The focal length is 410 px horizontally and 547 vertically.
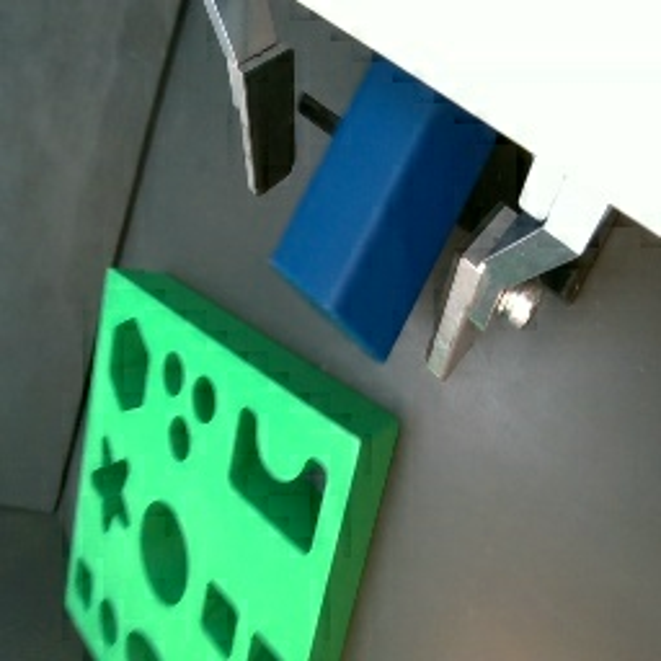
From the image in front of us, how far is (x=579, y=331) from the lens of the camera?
0.182 meters

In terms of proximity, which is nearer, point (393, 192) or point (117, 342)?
point (393, 192)

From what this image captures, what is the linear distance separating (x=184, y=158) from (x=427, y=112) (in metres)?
0.263

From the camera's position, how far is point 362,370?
243 millimetres

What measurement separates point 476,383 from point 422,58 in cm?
15.3

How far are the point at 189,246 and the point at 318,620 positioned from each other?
0.754 feet

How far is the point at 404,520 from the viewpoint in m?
0.229

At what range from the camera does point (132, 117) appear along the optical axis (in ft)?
1.116

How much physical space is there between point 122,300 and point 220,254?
75mm

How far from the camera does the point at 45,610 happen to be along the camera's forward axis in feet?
1.297

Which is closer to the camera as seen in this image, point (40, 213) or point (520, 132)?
point (520, 132)

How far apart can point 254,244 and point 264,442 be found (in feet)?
0.383

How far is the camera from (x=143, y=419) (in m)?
0.282

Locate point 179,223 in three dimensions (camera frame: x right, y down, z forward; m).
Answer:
(-0.119, -0.068, 0.334)

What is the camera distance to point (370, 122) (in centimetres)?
12.4

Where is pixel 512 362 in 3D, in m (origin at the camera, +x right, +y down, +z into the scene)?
(0.093, 0.011, 0.198)

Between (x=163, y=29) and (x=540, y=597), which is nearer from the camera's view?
(x=540, y=597)

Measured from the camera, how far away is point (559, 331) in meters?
0.186

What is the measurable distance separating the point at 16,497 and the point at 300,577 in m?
0.398

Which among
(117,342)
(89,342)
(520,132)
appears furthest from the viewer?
(89,342)

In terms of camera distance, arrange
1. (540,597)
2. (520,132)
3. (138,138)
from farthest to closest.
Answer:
(138,138) > (540,597) > (520,132)

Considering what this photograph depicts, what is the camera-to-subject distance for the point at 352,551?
0.218 meters

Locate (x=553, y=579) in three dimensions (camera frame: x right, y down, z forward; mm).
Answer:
(109, 87, 188)
